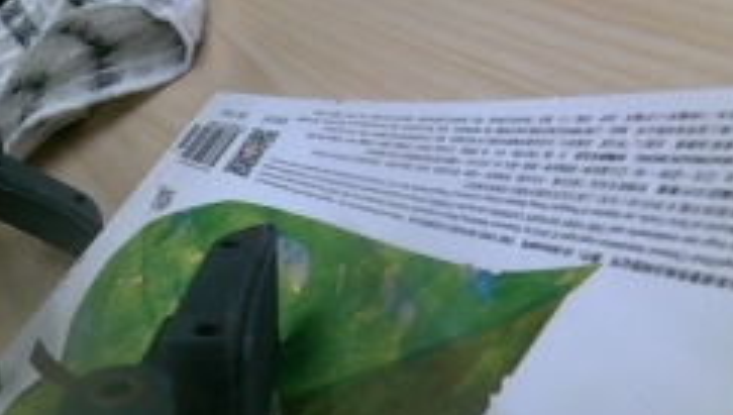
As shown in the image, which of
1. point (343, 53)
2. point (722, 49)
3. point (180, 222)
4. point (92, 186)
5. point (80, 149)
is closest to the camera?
point (722, 49)

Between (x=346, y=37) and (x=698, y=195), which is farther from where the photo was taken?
(x=346, y=37)

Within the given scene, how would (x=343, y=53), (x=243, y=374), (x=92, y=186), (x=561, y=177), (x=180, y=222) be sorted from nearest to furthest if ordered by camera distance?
(x=243, y=374)
(x=561, y=177)
(x=180, y=222)
(x=343, y=53)
(x=92, y=186)

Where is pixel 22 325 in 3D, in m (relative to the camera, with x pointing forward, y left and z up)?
(0.214, 0.115, -0.039)

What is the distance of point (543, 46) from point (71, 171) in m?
0.186

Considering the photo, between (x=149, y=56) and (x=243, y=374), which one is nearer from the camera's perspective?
(x=243, y=374)

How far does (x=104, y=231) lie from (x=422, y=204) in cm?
11.7

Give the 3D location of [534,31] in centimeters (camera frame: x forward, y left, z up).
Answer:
(18.1, -4.5, 4.7)

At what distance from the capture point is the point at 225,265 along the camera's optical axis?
3.77 inches

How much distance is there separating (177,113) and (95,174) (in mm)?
40

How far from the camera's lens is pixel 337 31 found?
8.91 inches

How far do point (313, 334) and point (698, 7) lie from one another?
120 mm

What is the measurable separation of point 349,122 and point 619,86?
0.232 ft

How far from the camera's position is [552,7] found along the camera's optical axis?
18.4 centimetres

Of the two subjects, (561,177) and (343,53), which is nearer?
(561,177)

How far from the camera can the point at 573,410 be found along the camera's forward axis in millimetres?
79

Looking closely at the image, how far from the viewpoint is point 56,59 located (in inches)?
10.51

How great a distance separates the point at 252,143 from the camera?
0.199 metres

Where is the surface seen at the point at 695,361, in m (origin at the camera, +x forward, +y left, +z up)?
(0.074, -0.037, -0.017)

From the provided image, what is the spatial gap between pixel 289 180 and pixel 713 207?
0.375ft

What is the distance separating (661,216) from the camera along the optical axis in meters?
0.090

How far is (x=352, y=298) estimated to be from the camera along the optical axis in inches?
4.92

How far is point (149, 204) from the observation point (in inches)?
7.96
